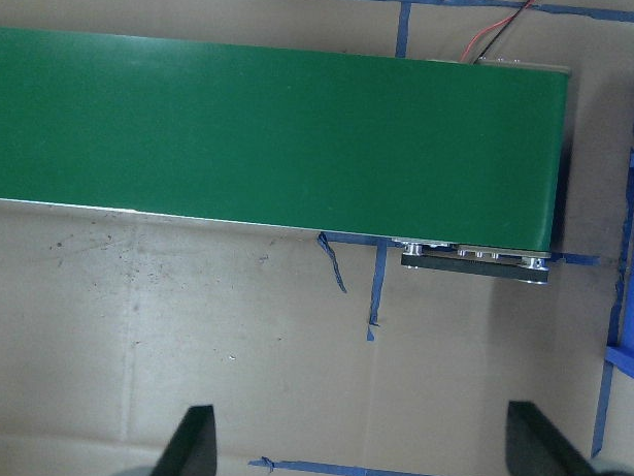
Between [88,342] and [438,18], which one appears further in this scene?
[88,342]

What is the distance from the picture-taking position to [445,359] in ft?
1.56

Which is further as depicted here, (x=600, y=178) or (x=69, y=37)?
(x=600, y=178)

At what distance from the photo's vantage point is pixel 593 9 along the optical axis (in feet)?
1.49

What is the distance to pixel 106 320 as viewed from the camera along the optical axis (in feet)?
1.62

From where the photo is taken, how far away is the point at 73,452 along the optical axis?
501 mm

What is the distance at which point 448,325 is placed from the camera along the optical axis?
1.558 ft

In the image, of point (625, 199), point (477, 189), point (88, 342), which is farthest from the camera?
point (88, 342)

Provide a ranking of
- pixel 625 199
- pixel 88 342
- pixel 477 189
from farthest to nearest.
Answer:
1. pixel 88 342
2. pixel 625 199
3. pixel 477 189

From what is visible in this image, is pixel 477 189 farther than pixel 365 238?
No

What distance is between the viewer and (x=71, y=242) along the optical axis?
0.49m

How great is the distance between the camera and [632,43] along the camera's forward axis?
0.45m

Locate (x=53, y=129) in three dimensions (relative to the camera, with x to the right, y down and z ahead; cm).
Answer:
(-22.9, -9.4, 41.8)

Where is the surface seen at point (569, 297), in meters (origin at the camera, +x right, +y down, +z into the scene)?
(0.248, 0.059, 0.467)

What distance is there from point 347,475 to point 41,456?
32.2cm

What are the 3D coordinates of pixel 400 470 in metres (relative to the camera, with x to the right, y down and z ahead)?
(0.085, 0.235, 0.483)

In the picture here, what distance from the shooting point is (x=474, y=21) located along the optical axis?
461 millimetres

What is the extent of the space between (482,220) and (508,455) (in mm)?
281

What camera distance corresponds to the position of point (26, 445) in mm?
503

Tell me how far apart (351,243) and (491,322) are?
0.16m

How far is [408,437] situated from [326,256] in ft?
0.66

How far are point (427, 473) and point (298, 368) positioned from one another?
16.8 centimetres

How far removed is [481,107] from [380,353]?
249mm
